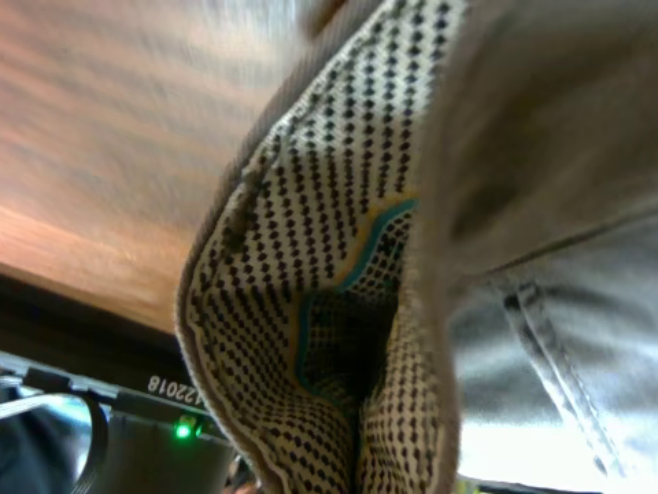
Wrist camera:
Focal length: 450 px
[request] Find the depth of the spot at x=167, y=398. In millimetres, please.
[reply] The spot at x=167, y=398 sits about 196 mm away.
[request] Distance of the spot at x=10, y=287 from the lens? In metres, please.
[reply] The depth is 0.205 m.
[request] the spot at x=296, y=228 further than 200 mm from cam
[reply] no
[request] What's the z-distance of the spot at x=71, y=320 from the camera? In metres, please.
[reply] The spot at x=71, y=320 sits about 0.202 m away.
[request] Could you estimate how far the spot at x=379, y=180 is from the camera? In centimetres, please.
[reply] Somewhere near 7.2 cm.
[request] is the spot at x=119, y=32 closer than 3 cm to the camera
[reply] no
